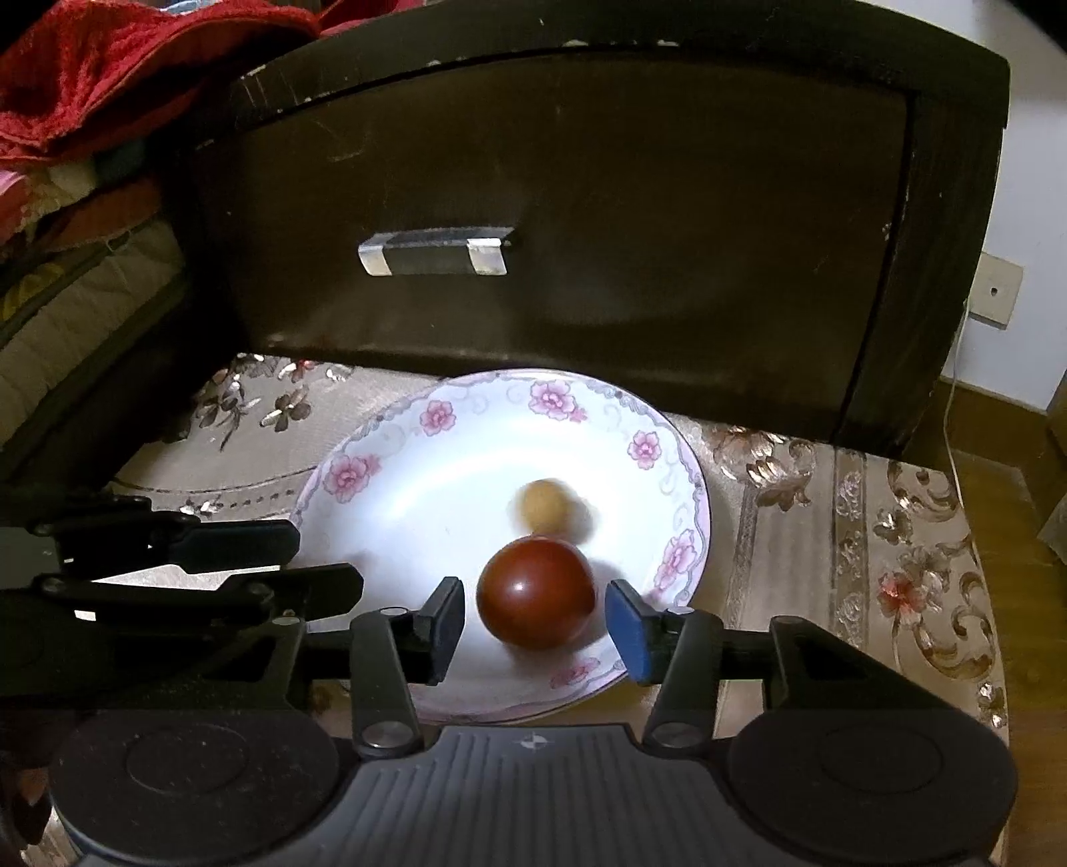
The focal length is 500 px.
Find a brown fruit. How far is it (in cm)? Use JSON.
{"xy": [535, 588], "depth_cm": 15.2}
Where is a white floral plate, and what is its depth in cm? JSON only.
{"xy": [413, 501], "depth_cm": 23.6}
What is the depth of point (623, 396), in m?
0.228
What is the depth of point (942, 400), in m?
0.512
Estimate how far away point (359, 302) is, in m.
0.294
